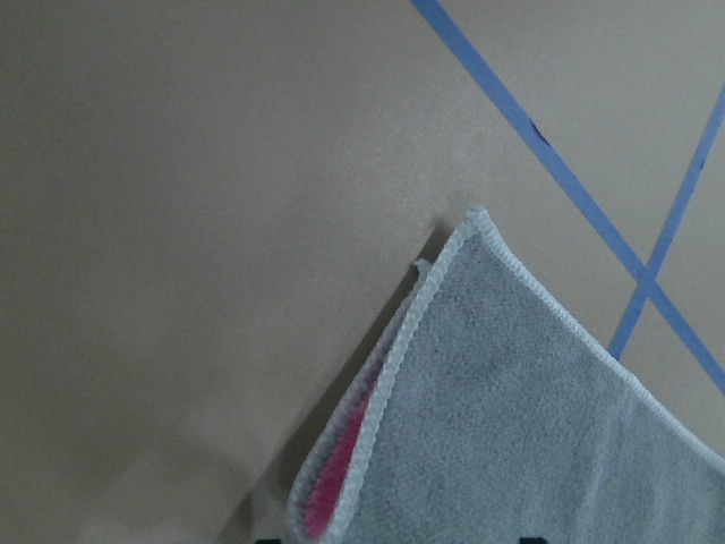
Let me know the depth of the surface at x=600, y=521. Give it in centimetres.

approx. 23.4 cm

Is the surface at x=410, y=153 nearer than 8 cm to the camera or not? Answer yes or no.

no

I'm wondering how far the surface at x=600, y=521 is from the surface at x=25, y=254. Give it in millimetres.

approx. 247 mm

